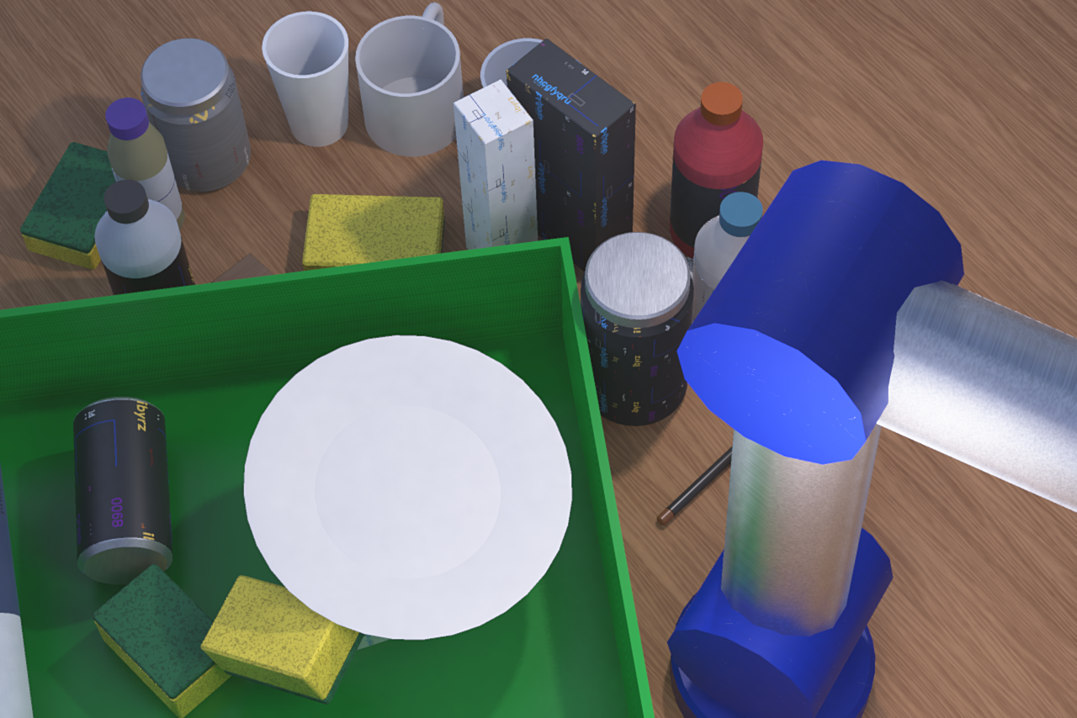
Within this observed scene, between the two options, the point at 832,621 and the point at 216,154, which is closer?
the point at 832,621

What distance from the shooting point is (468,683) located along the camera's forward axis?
4.891 feet

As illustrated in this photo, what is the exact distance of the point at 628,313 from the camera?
4.835ft

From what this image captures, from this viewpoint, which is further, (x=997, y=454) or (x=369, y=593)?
(x=369, y=593)

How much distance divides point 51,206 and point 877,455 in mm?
666

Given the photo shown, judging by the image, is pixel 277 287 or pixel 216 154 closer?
pixel 277 287

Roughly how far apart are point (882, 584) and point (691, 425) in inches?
9.77

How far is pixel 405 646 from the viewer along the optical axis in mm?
1507

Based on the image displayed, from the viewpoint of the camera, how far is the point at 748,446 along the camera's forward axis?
3.861 feet

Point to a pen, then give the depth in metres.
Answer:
[695,488], 1.561 metres

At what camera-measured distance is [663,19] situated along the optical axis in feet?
5.92

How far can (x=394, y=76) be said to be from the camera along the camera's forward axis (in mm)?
1766

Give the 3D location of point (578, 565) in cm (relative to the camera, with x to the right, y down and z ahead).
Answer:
(2.9, 14.8, 153.7)

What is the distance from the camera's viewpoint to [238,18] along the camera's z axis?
1.82 meters

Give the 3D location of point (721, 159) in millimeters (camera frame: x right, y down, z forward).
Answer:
(134, -146, 1572)

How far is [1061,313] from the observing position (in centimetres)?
164.3

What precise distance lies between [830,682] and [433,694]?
286 mm

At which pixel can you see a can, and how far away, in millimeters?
(121, 489), 1503 millimeters

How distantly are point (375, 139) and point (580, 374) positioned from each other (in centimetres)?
33.4
